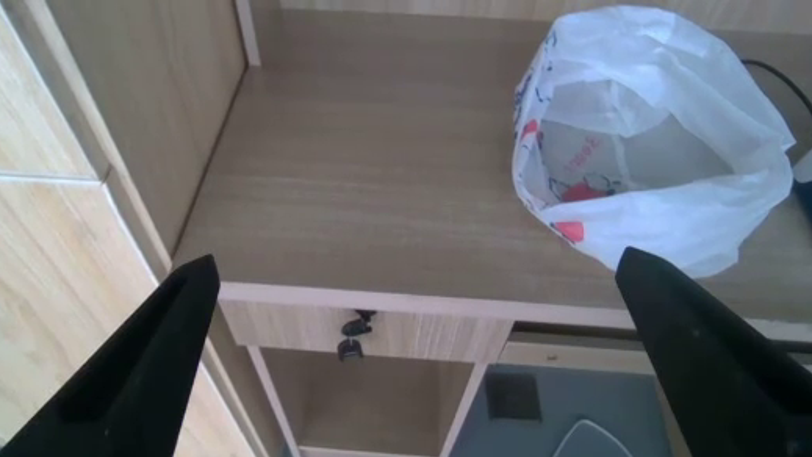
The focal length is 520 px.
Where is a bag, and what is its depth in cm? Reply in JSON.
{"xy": [651, 141], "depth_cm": 56.0}
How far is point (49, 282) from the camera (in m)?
0.484
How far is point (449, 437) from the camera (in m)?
0.836
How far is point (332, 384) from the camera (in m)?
1.013
